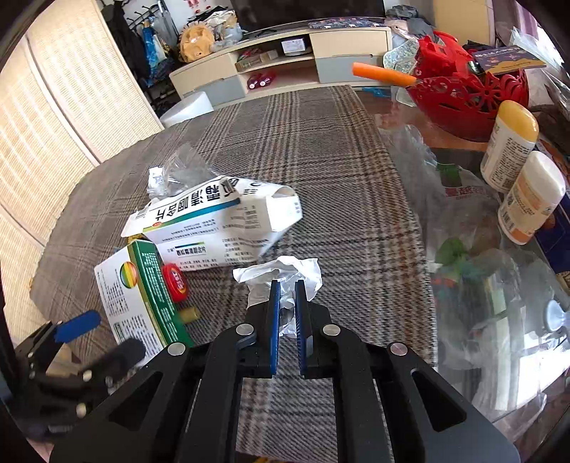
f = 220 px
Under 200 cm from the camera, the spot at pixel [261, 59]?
Yes
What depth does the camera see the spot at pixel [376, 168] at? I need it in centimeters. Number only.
20.9
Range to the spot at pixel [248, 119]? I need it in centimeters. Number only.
34.8
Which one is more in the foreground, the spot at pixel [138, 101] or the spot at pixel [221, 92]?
spot at pixel [138, 101]
